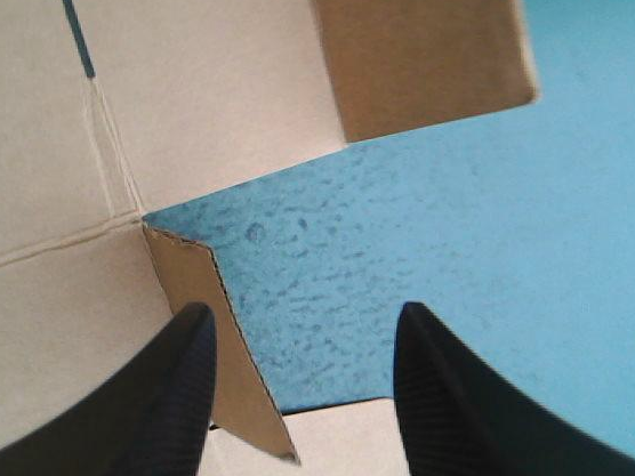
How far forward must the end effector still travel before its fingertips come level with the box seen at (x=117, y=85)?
13.2 centimetres
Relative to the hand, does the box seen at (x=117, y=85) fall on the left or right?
Left
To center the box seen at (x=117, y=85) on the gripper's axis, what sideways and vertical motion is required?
7.6 centimetres left, then 3.3 centimetres up
